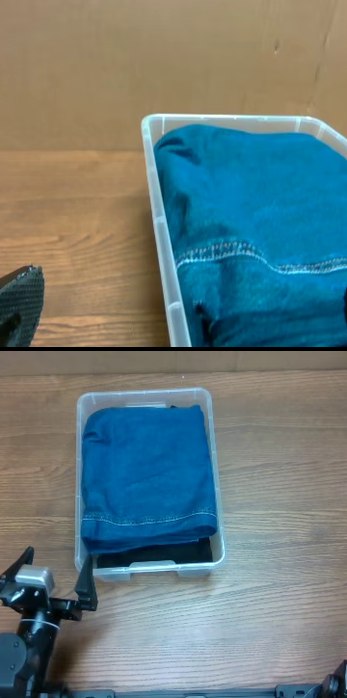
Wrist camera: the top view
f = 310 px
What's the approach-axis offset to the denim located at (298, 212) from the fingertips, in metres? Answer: approx. 0.177 metres
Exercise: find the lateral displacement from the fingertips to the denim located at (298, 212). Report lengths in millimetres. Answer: right 99 millimetres
